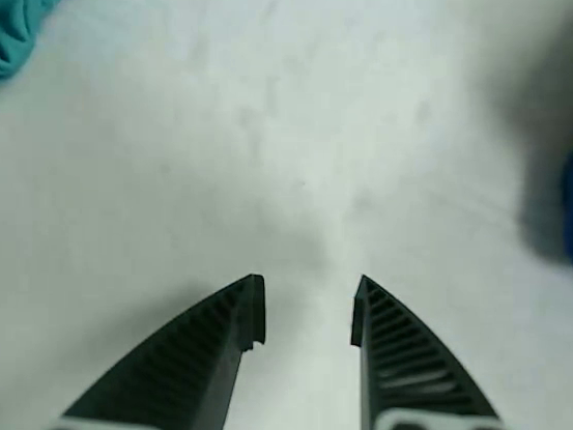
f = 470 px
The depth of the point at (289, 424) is 14 cm.
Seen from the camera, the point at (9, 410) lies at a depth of 13 cm.
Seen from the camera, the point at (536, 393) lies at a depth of 15 cm.
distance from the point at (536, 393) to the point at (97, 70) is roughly 16 cm
